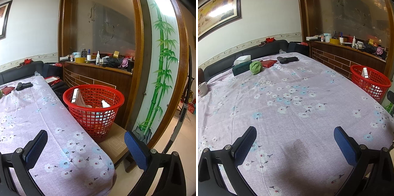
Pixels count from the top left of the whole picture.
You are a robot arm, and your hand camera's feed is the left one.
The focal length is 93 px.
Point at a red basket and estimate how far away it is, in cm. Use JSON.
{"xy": [94, 110], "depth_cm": 23.1}
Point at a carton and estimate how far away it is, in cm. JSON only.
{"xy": [78, 98], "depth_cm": 27.5}
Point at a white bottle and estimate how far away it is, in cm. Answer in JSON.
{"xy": [105, 104], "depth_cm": 37.6}
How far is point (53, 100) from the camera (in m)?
0.346
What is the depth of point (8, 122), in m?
0.224
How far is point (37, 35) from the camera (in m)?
1.259
